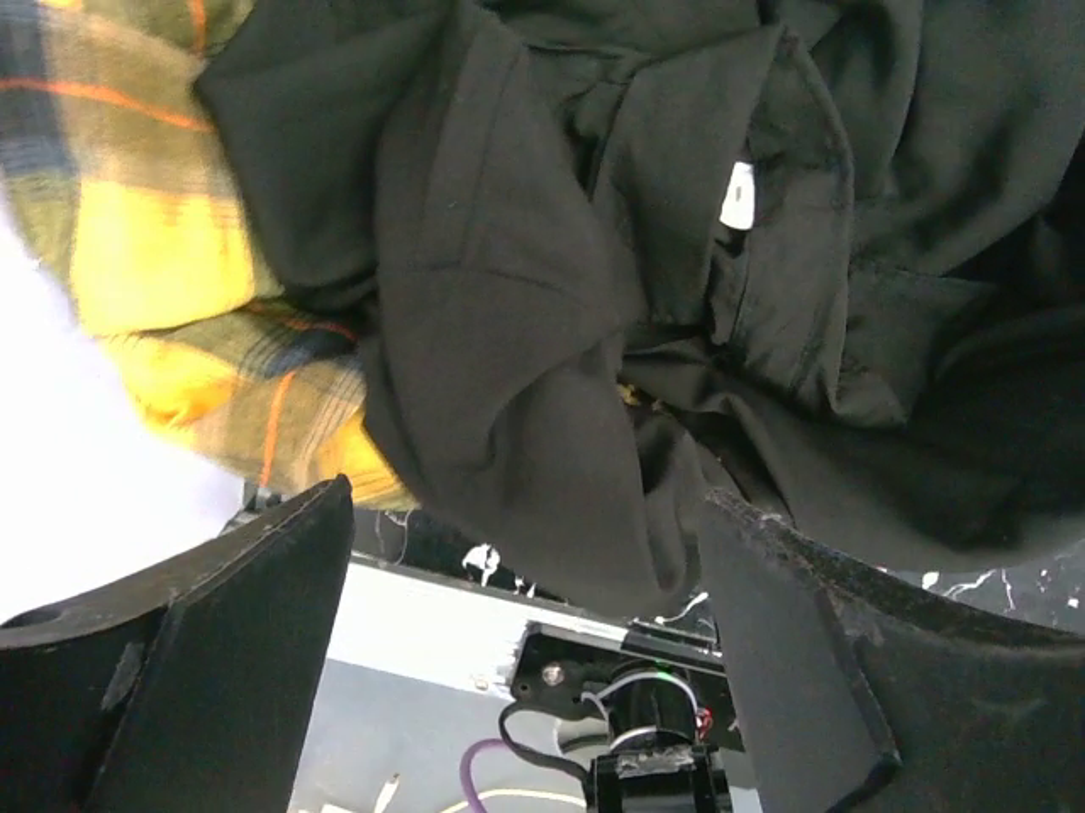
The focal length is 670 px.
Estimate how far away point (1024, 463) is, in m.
0.247
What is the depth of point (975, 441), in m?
0.267
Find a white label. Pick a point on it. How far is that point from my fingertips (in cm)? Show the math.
Where the fingertips would meet: pixel (521, 495), depth ≈ 14.9 cm
White label: pixel (736, 215), depth ≈ 25.0 cm
Forward = object depth − fingertip depth = 25.0 − 14.9 = 10.1 cm
Right of the fingertips ≈ 8.0 cm
Down from the fingertips ≈ -9.3 cm
Total distance = √(forward² + right² + down²) = √(10.1² + 8.0² + (-9.3)²) = 15.9 cm
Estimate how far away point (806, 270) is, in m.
0.252
